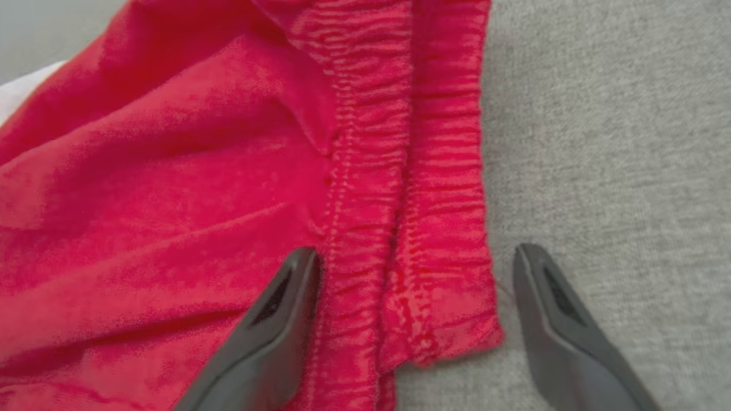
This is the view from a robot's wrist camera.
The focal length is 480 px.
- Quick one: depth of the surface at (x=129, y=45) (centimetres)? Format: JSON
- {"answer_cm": 13.2}
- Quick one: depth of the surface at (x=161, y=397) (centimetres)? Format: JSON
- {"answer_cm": 10.9}
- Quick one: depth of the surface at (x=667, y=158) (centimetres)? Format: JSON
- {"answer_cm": 9.4}
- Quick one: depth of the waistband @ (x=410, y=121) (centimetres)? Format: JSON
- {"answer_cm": 10.9}
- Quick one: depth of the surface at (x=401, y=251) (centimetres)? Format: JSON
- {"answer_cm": 10.0}
